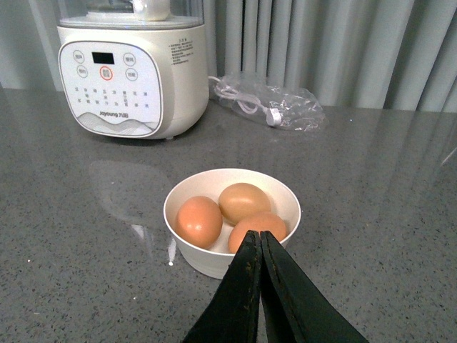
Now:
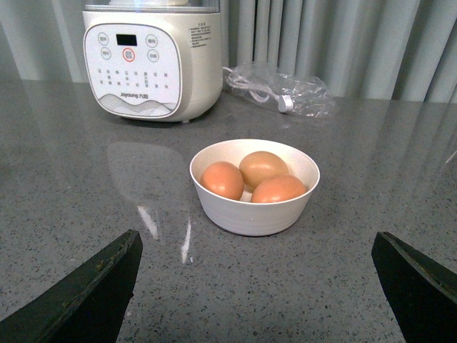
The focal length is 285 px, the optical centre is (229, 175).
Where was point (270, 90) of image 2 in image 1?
[258, 101]
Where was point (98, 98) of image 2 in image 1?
[76, 117]
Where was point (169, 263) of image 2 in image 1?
[140, 315]
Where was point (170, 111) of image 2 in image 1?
[151, 131]
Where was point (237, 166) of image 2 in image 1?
[216, 200]
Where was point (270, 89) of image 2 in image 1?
[259, 100]
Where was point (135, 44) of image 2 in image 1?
[112, 62]
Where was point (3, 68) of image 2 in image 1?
out of view
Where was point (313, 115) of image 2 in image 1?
[301, 129]
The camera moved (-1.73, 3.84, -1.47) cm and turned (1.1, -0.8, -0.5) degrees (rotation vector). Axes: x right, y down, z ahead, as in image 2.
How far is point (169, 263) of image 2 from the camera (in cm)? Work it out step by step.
Match in image 1: (140, 315)
Lens distortion: small
With the camera's turn undone = (140, 315) rotated by (-1.1, 0.8, 0.5) degrees = (142, 320)
Disparity in y = 320 - 263 = 57 px
Pixels from centre = 320 - 175 = 145 px
Depth = (focal length * move down - pixels from centre * move ahead) / disparity = (285 * 3.84 - 145 * (-1.47)) / 57 = (1094.4 - (-213.15)) / 57 = 1307.55 / 57 = 22.9 cm
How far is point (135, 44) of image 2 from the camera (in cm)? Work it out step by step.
Match in image 1: (112, 62)
Lens distortion: small
With the camera's turn undone = (112, 62) rotated by (-1.1, 0.8, 0.5) degrees = (118, 68)
Disparity in y = 68 - 44 = 24 px
Pixels from centre = 68 - 175 = -107 px
Depth = (focal length * move down - pixels from centre * move ahead) / disparity = (285 * 3.84 - (-107) * (-1.47)) / 24 = (1094.4 - 157.29) / 24 = 937.11 / 24 = 39.0 cm
